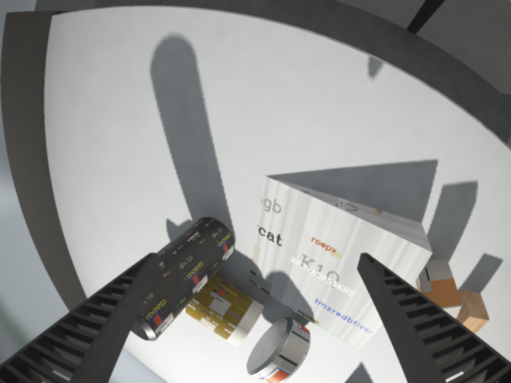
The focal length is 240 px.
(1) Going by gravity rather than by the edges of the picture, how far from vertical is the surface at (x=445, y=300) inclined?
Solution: approximately 0°
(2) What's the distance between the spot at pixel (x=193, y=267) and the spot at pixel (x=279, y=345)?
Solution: approximately 12.1cm
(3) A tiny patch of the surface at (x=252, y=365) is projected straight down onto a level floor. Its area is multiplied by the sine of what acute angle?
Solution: approximately 1°
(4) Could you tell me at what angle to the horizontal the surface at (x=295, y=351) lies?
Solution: approximately 74°
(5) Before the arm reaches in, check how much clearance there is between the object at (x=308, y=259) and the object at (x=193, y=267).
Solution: approximately 2.0cm
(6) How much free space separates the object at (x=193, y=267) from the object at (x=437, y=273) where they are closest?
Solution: approximately 18.0cm
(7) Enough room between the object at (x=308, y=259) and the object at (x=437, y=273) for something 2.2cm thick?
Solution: no
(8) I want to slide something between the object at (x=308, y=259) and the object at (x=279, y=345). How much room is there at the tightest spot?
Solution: approximately 1.6cm
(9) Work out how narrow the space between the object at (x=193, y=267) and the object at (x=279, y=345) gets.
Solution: approximately 9.7cm
